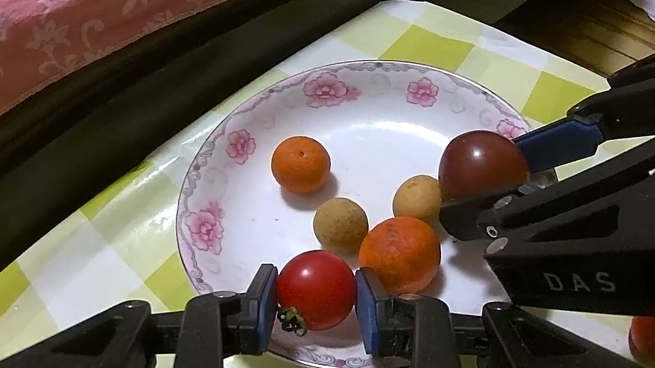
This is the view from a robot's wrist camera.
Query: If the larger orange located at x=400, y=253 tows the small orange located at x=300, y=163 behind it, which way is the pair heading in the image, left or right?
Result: right
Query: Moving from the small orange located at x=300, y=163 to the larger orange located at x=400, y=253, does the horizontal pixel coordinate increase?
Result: yes
